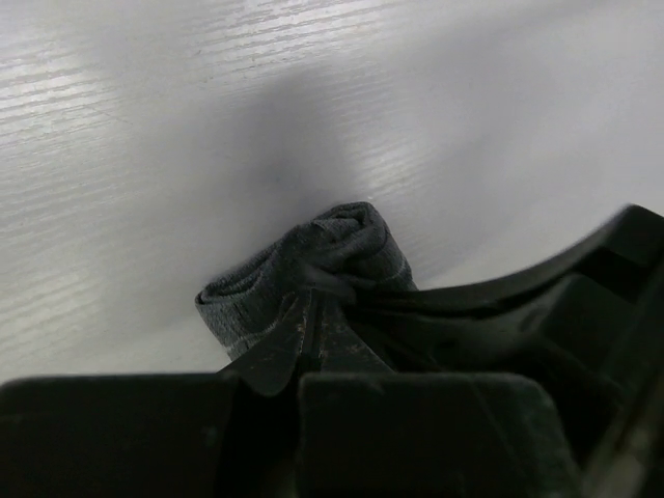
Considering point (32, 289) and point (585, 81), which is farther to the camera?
point (585, 81)

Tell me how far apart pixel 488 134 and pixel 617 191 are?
11.3cm

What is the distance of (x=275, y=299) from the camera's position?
15.9 centimetres

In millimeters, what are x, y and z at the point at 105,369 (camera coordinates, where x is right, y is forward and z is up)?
(-92, 162, -46)

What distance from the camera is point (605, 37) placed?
7.76 inches

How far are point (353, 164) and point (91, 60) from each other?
0.097 m

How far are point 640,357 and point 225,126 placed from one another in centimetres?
13.6

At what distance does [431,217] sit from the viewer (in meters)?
0.195

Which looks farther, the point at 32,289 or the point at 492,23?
the point at 492,23

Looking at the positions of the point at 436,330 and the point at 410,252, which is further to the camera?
the point at 410,252

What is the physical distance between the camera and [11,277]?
0.449 feet

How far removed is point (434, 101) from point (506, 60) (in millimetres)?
41

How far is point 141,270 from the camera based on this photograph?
0.153 metres

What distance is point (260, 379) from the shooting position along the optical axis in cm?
7.1

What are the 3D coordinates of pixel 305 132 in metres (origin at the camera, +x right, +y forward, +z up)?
(-0.011, 0.158, 0.048)

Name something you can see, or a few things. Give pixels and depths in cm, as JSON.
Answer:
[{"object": "napkin", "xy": [272, 283], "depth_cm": 15.7}]

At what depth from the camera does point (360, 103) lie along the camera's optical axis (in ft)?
0.531

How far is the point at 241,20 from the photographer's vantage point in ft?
0.445
